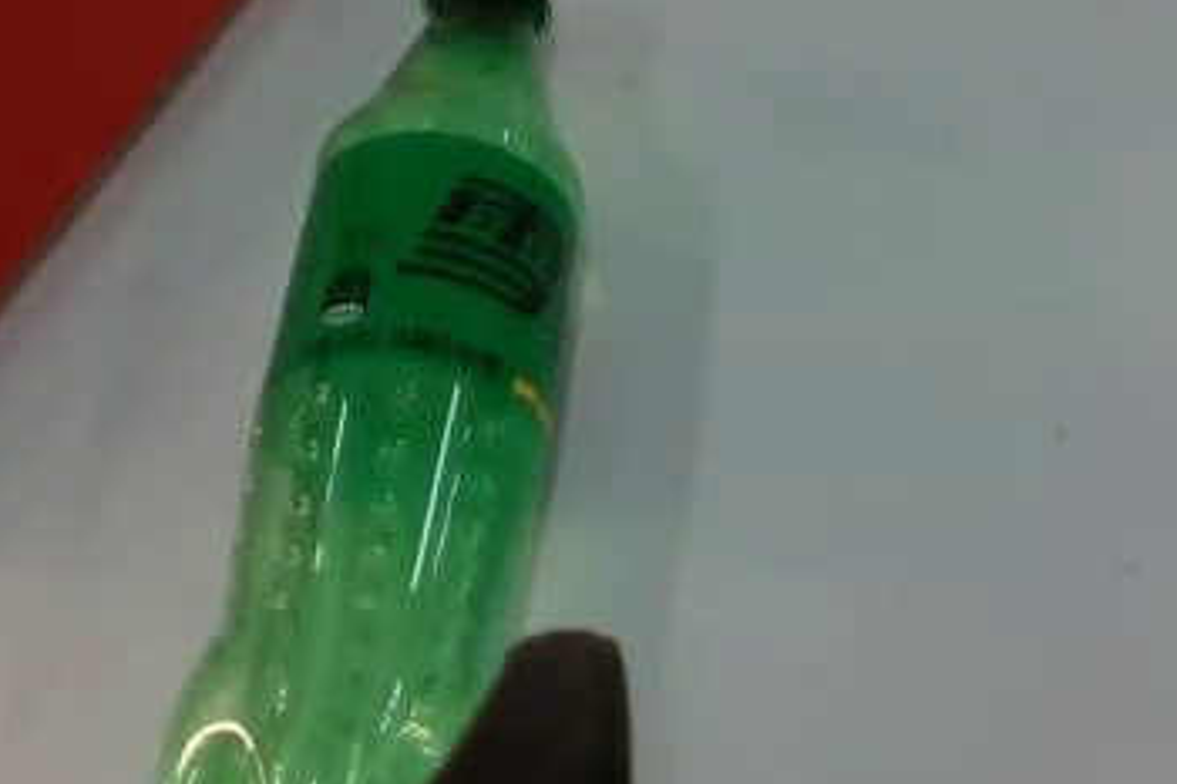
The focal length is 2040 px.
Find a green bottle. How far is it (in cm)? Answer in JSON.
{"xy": [401, 452], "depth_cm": 39.5}
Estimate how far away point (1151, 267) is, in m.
0.489
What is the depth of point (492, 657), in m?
0.395
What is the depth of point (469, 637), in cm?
38.8
